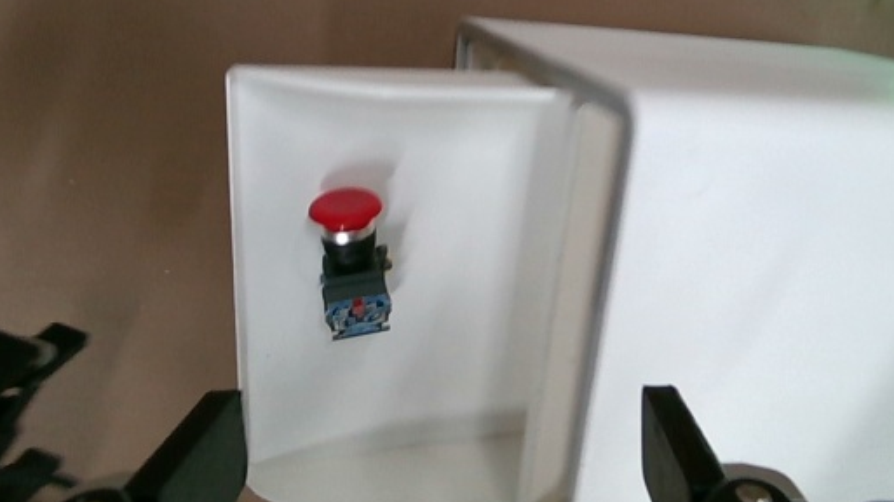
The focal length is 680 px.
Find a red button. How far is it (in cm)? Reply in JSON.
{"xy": [342, 211], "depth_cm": 29.7}
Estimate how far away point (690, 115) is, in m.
0.26
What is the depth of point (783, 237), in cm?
29.3
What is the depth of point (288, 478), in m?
0.38
